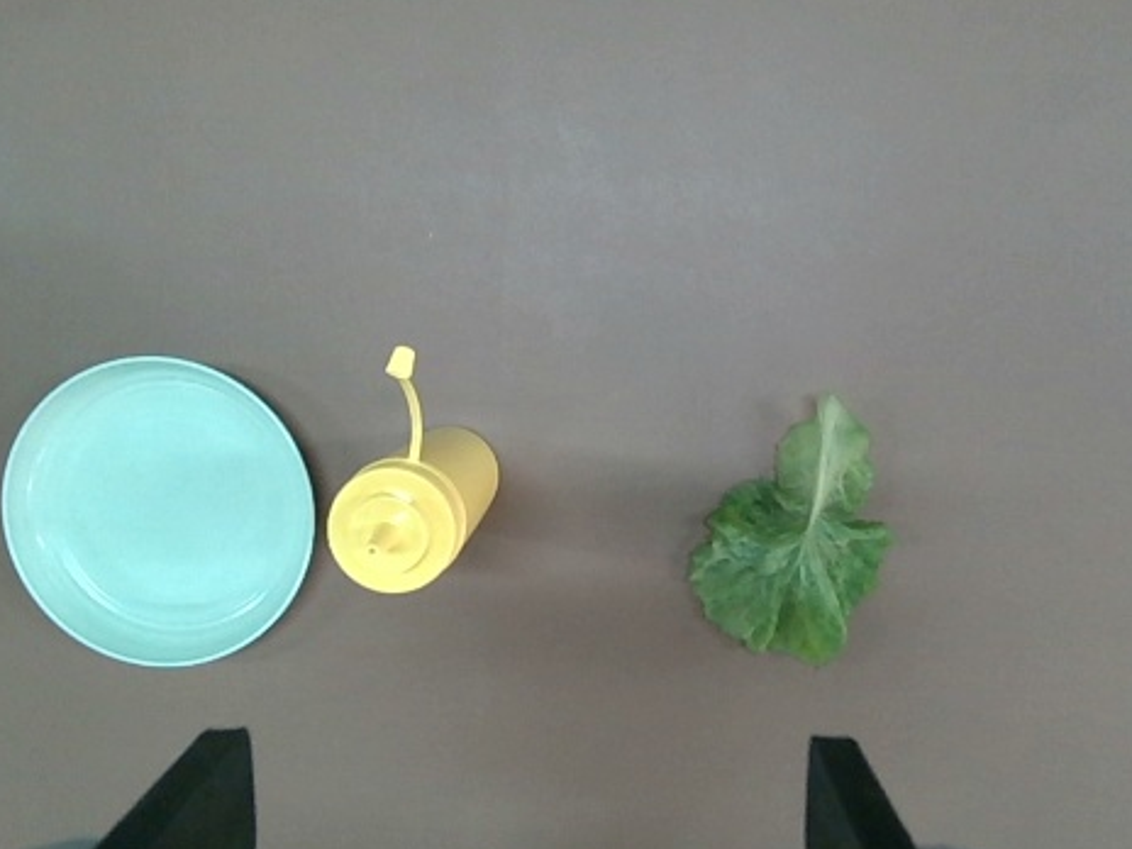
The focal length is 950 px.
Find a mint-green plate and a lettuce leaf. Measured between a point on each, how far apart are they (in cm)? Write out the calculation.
Mint-green plate: pixel (159, 491), depth ≈ 60.4 cm
Lettuce leaf: pixel (781, 569), depth ≈ 59.5 cm
Offset across the image ≈ 40.0 cm
Depth offset = 60.4 − 59.5 = 0.9 cm
Straight-line distance = √(offset across the image² + depth offset²) = √(40.0² + 0.9²) = 40.0 cm
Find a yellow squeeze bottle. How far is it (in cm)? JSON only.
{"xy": [408, 511], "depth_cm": 43.9}
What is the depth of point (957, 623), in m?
0.615
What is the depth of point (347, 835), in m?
0.637
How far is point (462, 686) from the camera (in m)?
0.624
